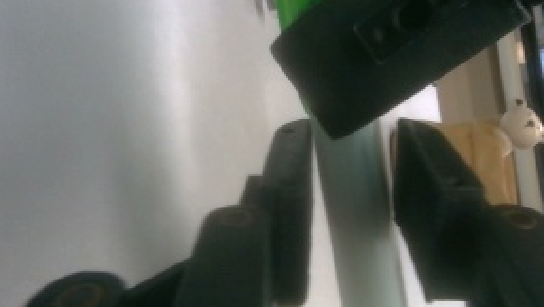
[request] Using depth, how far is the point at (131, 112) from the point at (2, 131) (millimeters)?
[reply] 33 mm.
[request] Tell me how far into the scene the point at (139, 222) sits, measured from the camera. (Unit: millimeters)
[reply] 119 mm.
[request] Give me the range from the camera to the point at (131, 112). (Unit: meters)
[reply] 0.120 m.
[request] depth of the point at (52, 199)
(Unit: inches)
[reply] 4.0 in.
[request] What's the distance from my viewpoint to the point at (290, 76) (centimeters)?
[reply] 7.8 cm.
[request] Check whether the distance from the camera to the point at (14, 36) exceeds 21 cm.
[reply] No.
